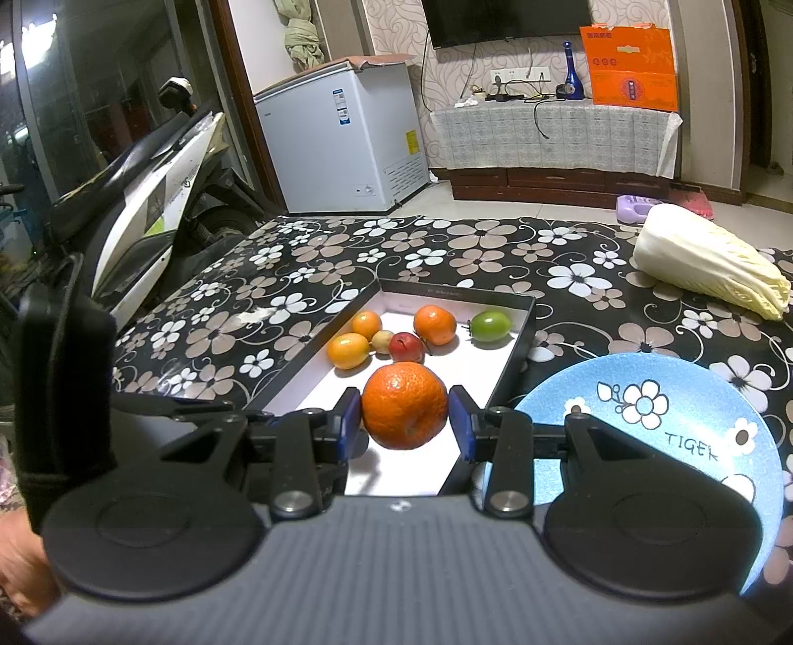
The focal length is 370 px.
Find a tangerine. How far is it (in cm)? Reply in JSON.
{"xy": [403, 399], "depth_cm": 13.4}
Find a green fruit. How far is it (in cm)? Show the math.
Position in the image: (488, 325)
Edge pixels: (469, 328), (511, 325)
Apparent size = sqrt((511 - 469)^2 + (328 - 325)^2) = 42 px
Real size ≈ 3.9 cm
Distance = focal length * real size / apparent size = 370 * 3.9 / 42 = 34.4 cm
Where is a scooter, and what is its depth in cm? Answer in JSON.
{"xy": [139, 227], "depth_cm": 91.5}
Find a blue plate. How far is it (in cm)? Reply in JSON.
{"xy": [670, 404], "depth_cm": 21.5}
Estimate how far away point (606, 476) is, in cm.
5.6
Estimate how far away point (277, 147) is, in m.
2.065
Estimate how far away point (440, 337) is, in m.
0.327
